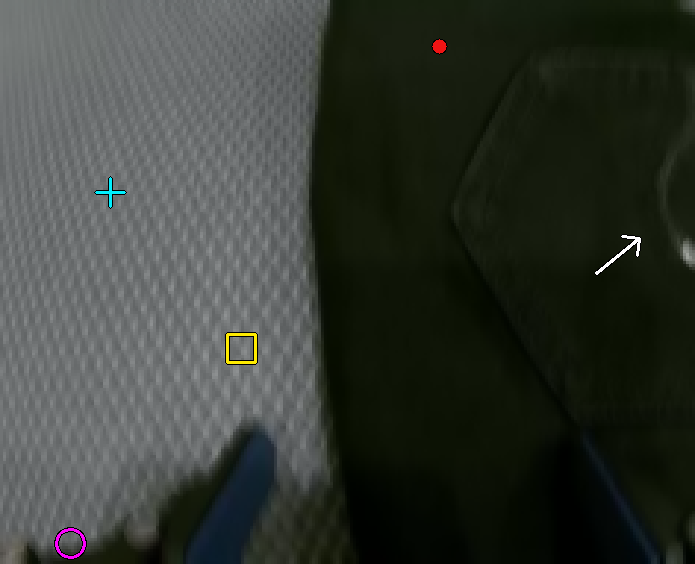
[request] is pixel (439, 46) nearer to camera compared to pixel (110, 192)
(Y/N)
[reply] Y
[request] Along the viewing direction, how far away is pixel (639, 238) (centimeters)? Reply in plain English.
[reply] Looks like 11.5 centimeters.
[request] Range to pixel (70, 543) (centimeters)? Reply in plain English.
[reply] Estimated at 11.1 centimeters.
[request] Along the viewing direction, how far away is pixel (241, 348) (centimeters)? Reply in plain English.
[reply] It's about 13.4 centimeters away.
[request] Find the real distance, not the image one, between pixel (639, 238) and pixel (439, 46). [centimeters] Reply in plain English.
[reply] Roughly 8.1 centimeters.
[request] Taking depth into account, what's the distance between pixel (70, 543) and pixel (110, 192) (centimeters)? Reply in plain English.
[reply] Approximately 11.4 centimeters.
